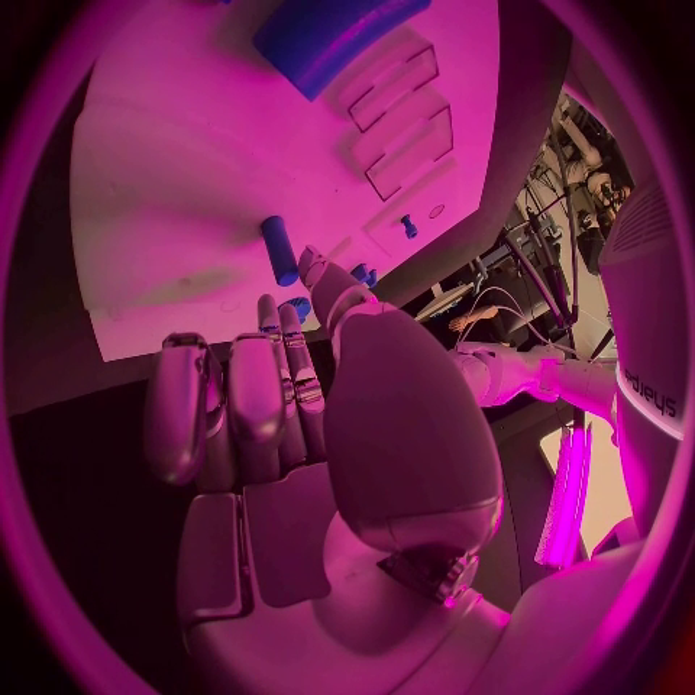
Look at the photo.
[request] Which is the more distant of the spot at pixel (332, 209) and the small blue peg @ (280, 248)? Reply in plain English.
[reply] When the spot at pixel (332, 209) and the small blue peg @ (280, 248) are compared by camera distance, the farther is the spot at pixel (332, 209).
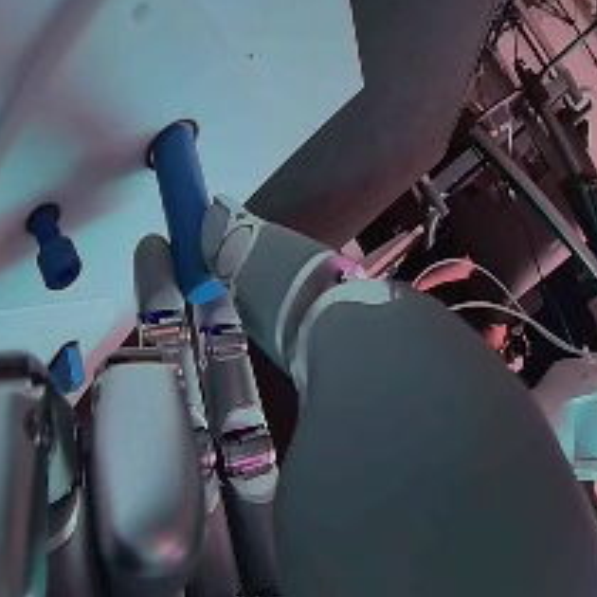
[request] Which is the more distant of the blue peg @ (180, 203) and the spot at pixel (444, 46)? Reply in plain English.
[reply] When the blue peg @ (180, 203) and the spot at pixel (444, 46) are compared by camera distance, the farther is the spot at pixel (444, 46).
